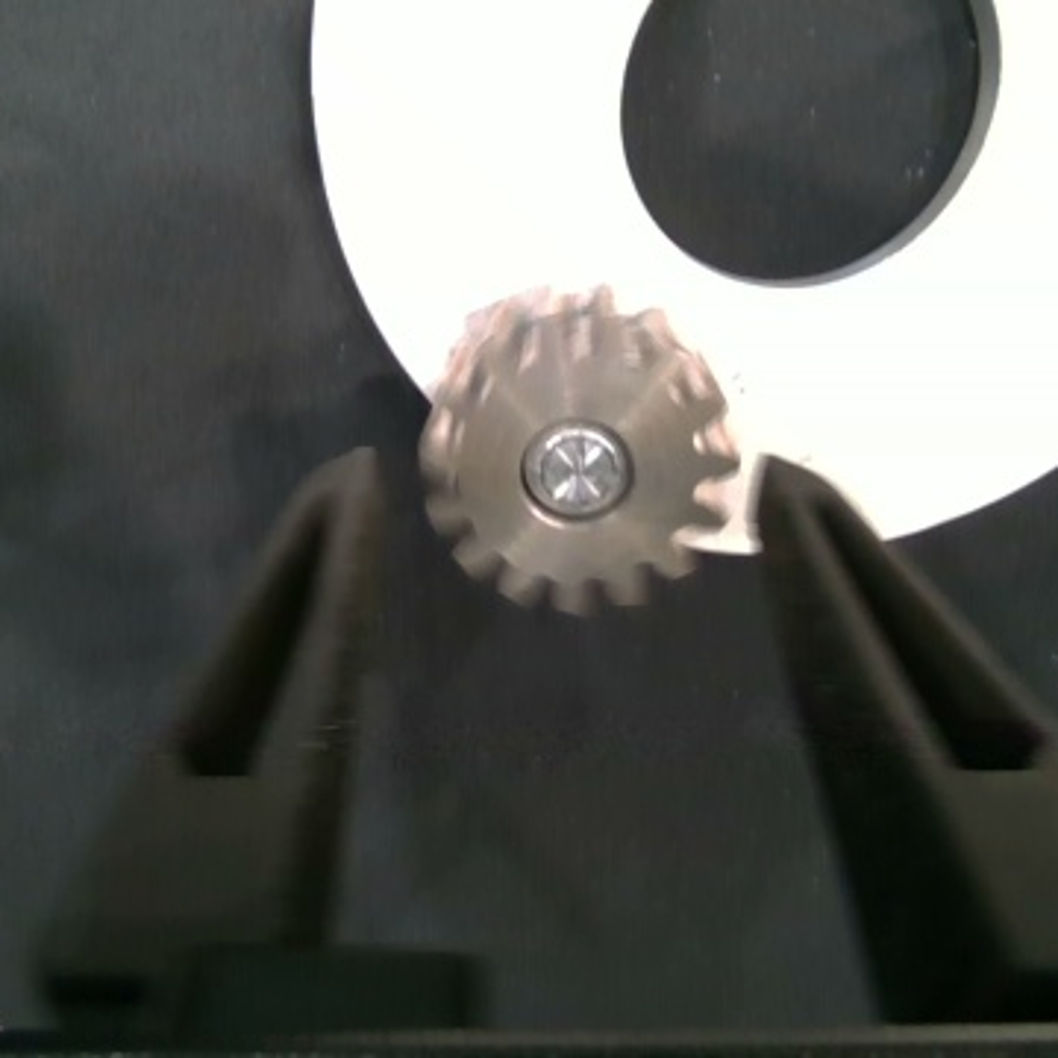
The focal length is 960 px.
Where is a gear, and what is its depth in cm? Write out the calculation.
Pixel: (583, 483)
Edges: (516, 597), (642, 312)
Apparent size = √((642 - 516)² + (597 - 312)²) = 312 px
Real size ≈ 4.0 cm
Distance from the camera = focal length · real size / apparent size = 960 · 4.0 / 312 = 12.3 cm
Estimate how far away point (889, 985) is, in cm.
8.1
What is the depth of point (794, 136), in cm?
14.0
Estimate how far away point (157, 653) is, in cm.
18.9
